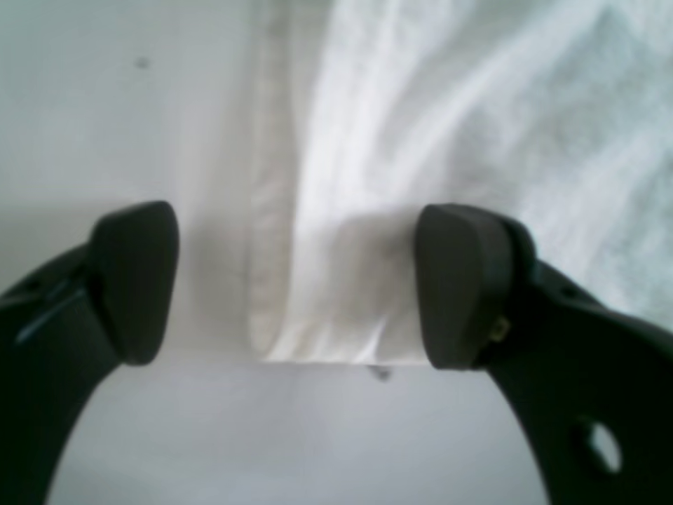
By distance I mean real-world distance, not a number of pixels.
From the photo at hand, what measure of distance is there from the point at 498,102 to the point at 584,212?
0.145 ft

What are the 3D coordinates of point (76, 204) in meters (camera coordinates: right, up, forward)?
(-0.088, 0.016, 0.121)

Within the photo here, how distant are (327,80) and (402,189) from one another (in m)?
0.040

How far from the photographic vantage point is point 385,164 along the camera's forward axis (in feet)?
0.396

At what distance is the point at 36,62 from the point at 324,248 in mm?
114

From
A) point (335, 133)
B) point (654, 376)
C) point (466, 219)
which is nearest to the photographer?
point (654, 376)

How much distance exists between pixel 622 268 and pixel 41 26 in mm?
206

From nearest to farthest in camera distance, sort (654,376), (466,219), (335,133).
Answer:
(654,376) → (466,219) → (335,133)

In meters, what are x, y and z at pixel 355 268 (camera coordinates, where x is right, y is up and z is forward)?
(0.006, -0.005, 0.124)

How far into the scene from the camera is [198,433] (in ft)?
0.419

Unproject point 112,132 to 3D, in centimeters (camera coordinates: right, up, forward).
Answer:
(-7.4, 4.0, 12.0)

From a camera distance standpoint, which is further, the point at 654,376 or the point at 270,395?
the point at 270,395

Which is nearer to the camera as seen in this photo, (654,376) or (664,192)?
(654,376)

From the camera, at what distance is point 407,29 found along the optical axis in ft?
0.377

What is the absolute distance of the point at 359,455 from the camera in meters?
0.131

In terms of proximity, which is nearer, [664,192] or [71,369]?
[71,369]

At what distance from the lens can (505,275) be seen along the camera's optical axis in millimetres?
75

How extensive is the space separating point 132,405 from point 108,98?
105mm

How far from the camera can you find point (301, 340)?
12.6 centimetres

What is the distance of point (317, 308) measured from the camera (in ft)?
0.410

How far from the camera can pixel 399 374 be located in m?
0.129

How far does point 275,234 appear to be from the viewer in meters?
0.122
